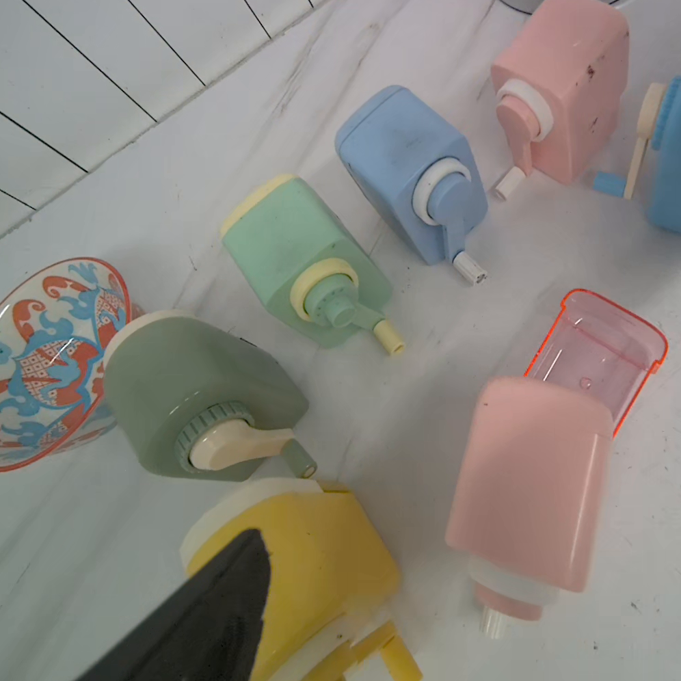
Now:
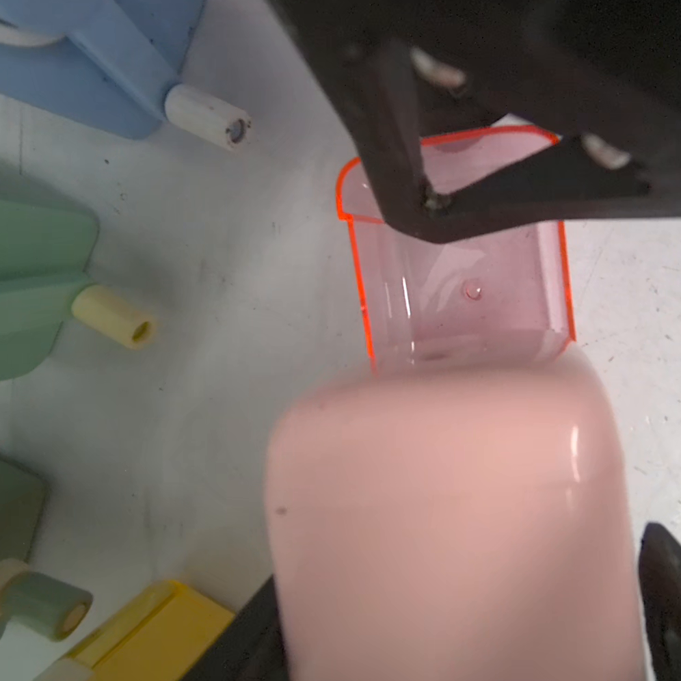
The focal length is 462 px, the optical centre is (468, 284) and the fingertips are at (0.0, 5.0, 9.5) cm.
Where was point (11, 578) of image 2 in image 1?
[290, 438]
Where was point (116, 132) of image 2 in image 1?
[423, 259]
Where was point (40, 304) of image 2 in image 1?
[370, 319]
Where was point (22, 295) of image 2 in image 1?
[369, 311]
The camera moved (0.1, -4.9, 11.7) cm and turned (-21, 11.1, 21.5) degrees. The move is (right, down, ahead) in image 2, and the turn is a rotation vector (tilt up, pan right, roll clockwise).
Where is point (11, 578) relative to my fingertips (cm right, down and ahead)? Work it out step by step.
In image 1: (290, 438)
Lens distortion: small
With the camera's turn undone = (290, 438) rotated by (21, -11.1, -21.5) degrees = (239, 343)
Parallax in y = 343 - 578 = -235 px
Pixels from centre = 343 - 284 = 59 px
Depth = (focal length × move down - pixels from centre × move ahead) / parallax = (462 × (-4.9) - 59 × 11.7) / (-235) = (-2263.8 - 690.3) / (-235) = -2954.1 / (-235) = 12.6 cm
Right of the camera ≈ -12.5 cm
Down from the camera ≈ 7.5 cm
From the fingertips = (right, down, depth) - fingertips = (-12.5, 7.5, 12.6) - (0.0, 5.0, 9.5) = (-12.5, 2.5, 3.1) cm
Is that point where the fingertips would close? no
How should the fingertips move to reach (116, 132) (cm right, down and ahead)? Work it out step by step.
In image 1: (423, 259)
Lens distortion: small
With the camera's turn undone = (423, 259) rotated by (21, -11.1, -21.5) degrees = (281, 116)
Parallax in x = 281 - 116 = 165 px
Pixels from centre = 281 - 468 = -187 px
Depth = (focal length × move right - pixels from centre × move ahead) / parallax = (462 × 0.1 - (-187) × 11.7) / 165 = (46.2 - (-2187.9)) / 165 = 2234.1 / 165 = 13.5 cm
Right of the camera ≈ -10.3 cm
Down from the camera ≈ -4.2 cm
From the fingertips = (right, down, depth) - fingertips = (-10.3, -4.2, 13.5) - (0.0, 5.0, 9.5) = (-10.3, -9.2, 4.0) cm
Is that point where the fingertips would close? no
